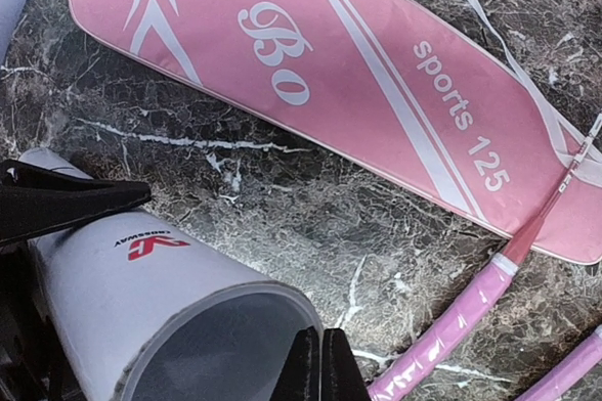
1. Is the gap between the fingertips and the pink fabric racket cover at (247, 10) smaller than 120 millimetres? Write 1 for yes and 0 for no.
0
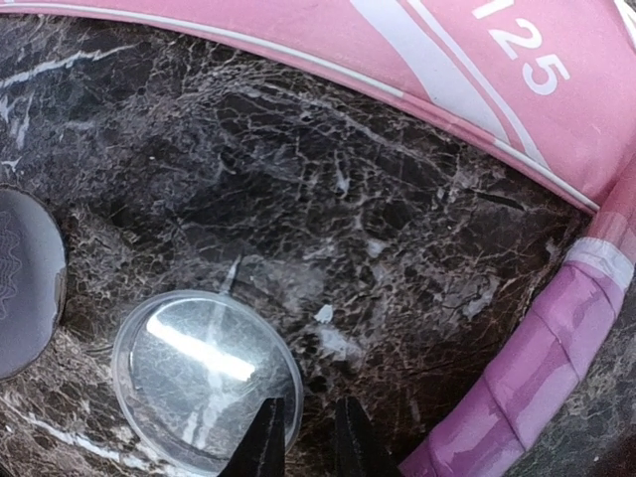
2. Is the gap between the fingertips and the pink fabric racket cover at (529, 79) smaller than 68 millimetres? Write 1 for yes and 0 for no.
0
